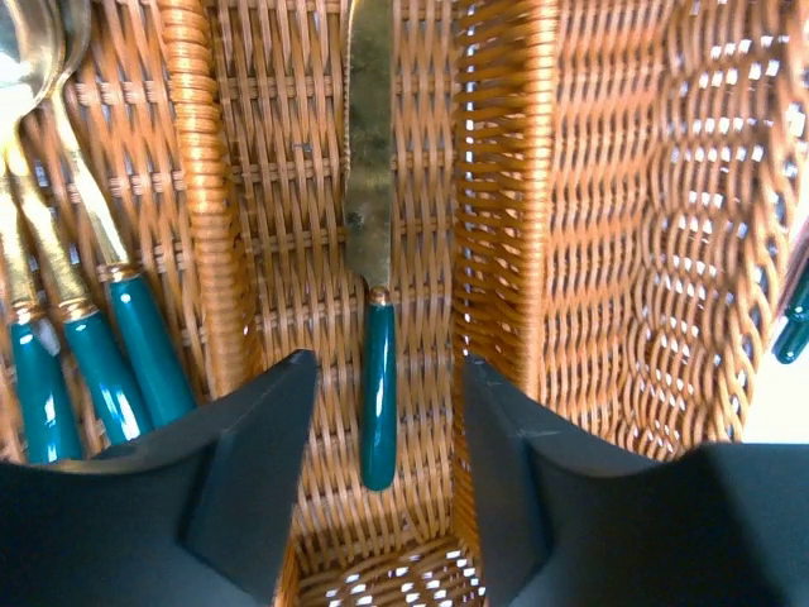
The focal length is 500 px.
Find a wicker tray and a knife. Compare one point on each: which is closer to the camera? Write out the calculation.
Wicker tray: pixel (622, 199), depth ≈ 20.8 cm
Knife: pixel (367, 104), depth ≈ 15.9 cm
Comparison: 15.9 < 20.8
Closer: knife
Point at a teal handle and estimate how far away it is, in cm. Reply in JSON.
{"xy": [153, 357], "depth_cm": 15.3}
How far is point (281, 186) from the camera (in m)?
0.161
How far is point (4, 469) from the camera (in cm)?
3.9
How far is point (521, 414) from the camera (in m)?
0.095
